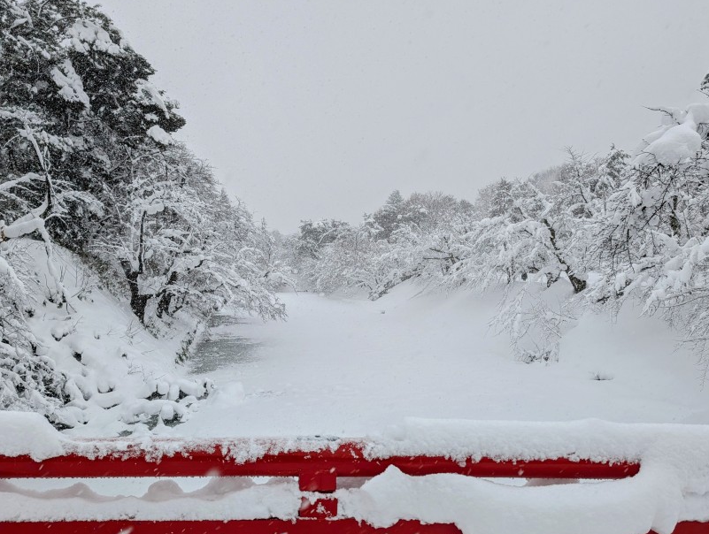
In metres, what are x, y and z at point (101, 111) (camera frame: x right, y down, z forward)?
(-7.40, -4.51, 12.51)

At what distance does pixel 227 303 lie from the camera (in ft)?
51.3

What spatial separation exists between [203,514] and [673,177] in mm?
6091

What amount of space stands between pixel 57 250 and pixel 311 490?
41.2 feet

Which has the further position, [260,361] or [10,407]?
[260,361]

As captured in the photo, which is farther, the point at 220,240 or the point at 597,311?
the point at 220,240

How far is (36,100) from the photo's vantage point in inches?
448

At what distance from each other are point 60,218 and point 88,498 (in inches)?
505

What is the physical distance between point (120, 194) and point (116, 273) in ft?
8.44

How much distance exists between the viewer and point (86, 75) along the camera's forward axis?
1219 centimetres

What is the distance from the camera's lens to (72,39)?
1159 cm

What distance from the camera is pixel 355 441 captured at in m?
1.80

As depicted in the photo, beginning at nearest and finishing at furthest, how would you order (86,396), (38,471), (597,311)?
(38,471) → (86,396) → (597,311)

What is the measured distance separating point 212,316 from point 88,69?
11.2m

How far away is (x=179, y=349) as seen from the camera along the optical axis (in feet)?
42.7

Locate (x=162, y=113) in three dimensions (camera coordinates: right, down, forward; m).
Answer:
(-6.08, -4.81, 13.66)

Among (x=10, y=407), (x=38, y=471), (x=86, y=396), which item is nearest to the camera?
(x=38, y=471)

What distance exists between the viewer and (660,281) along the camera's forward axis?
23.7ft

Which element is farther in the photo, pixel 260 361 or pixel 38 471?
pixel 260 361

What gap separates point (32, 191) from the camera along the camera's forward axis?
10.4 meters

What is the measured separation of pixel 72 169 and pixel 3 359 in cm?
818

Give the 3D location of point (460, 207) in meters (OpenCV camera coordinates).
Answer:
(10.36, -5.84, 44.77)

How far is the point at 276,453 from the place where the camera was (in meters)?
1.75
